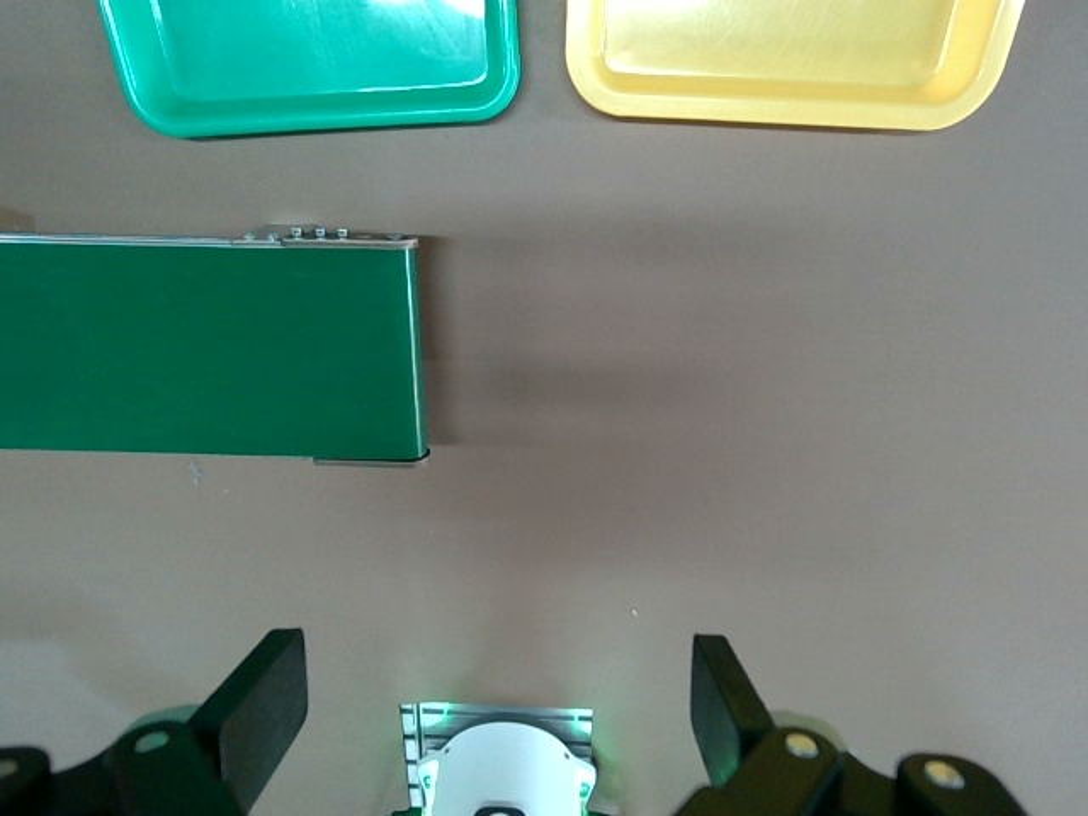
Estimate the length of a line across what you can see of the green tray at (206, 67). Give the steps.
Actual size ≈ 25.2 cm
Edge pixels: (118, 68), (519, 68)
Apparent size = 519 − 118 = 401 px
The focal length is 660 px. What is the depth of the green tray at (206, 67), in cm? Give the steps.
Depth = focal length × actual size / apparent size = 660 × 25.2 / 401 = 41.5 cm
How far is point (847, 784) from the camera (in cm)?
9.9
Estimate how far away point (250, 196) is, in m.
0.464
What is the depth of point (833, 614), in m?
0.608
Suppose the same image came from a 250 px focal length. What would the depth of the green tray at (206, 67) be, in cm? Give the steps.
Depth = focal length × actual size / apparent size = 250 × 25.2 / 401 = 15.7 cm
